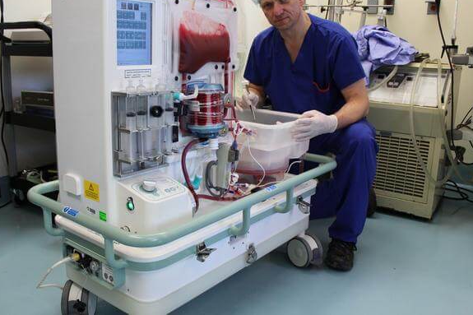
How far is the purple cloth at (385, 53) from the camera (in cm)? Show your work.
Endpoints: (365, 75), (418, 51)
Real span ≈ 31.7 cm
Span in pixels = √((418 - 365)² + (75 - 51)²) = 58 px
Focal length ≈ 440 px
Depth = focal length · real span / span in pixels = 440 · 31.7 / 58 = 240.5 cm
